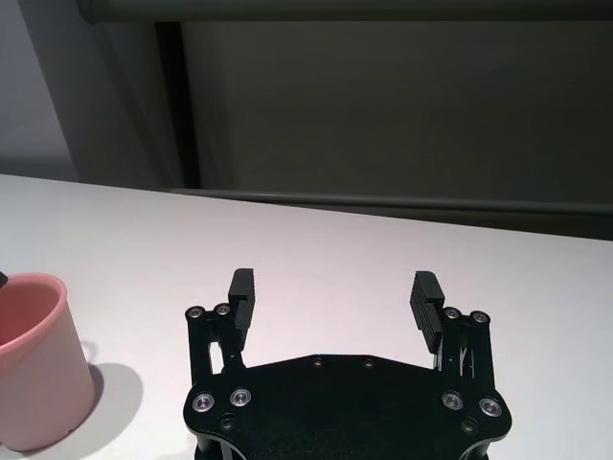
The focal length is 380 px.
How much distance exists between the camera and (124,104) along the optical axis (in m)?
0.74

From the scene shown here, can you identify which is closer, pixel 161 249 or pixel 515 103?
pixel 161 249

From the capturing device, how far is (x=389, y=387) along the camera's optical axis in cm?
10.6

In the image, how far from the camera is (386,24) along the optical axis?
0.76m

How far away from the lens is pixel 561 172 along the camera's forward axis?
881 millimetres

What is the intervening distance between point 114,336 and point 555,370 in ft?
1.07

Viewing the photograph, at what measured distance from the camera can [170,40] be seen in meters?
0.86

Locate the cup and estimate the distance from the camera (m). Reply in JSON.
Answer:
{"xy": [32, 364], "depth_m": 0.189}

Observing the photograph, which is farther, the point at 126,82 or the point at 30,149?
the point at 126,82

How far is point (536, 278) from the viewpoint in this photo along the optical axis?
1.147ft

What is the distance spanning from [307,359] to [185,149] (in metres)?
0.96

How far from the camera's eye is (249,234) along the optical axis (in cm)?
42.4

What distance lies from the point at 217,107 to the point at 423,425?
2.957 ft

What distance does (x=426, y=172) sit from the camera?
92.0cm

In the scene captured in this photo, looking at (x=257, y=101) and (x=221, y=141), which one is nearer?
(x=257, y=101)

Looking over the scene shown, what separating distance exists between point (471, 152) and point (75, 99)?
809 mm

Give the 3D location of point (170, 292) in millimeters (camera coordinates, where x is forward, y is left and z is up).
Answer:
(339, 124, -53)

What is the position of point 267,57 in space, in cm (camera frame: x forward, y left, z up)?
(81.7, 8.9, 38.3)
